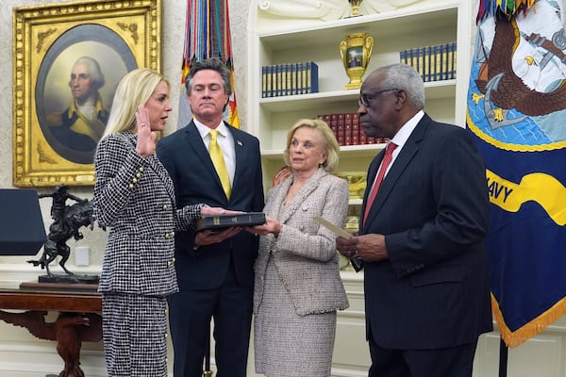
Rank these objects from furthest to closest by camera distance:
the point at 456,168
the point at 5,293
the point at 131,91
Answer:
the point at 5,293 > the point at 131,91 > the point at 456,168

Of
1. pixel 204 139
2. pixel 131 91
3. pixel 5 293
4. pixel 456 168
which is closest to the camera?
pixel 456 168

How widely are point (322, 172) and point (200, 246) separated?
2.06 feet

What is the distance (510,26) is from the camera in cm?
237

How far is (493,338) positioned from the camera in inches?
116

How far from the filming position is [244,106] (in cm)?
358

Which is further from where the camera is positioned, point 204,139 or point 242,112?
point 242,112

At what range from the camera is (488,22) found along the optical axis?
2.45 metres

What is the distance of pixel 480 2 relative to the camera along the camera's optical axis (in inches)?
98.8

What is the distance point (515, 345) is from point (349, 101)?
178 centimetres

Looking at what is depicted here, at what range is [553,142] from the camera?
2250mm

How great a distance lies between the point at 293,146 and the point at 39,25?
2.74 meters

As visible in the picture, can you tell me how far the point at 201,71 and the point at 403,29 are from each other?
5.05ft

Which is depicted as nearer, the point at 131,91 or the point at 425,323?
the point at 425,323

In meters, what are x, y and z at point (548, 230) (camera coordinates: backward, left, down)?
(-2.25, -1.17, 0.19)

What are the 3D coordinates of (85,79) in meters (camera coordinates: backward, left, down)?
(-3.86, 1.50, -0.83)

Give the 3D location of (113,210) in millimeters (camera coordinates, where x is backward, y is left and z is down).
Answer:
(-1764, 586, 77)

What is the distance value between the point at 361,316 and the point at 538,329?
117 centimetres

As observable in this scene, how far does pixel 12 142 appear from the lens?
3992mm

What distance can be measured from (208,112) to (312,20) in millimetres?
1395

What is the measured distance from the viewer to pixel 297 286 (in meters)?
2.10

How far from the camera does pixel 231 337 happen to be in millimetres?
2141

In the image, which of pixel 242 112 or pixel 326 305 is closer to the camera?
pixel 326 305
